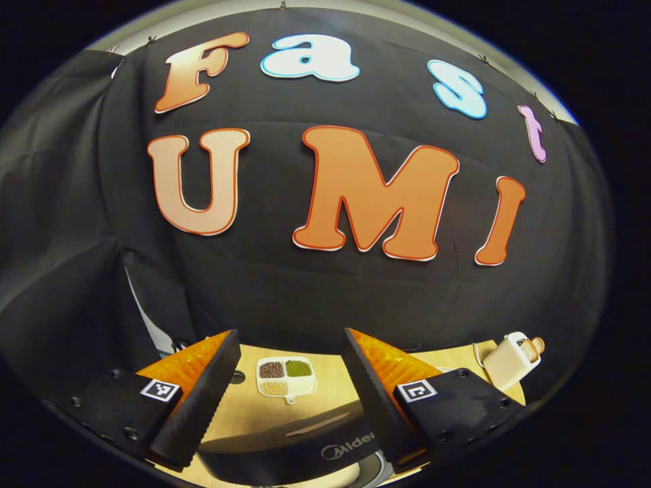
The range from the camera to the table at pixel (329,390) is 47.2 centimetres.
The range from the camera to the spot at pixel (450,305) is 57.7 centimetres.
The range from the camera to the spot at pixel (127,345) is 49.8 centimetres.
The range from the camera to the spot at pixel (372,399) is 7.8 centimetres.
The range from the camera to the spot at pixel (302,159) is 42.7 centimetres.
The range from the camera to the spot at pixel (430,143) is 40.8 centimetres.
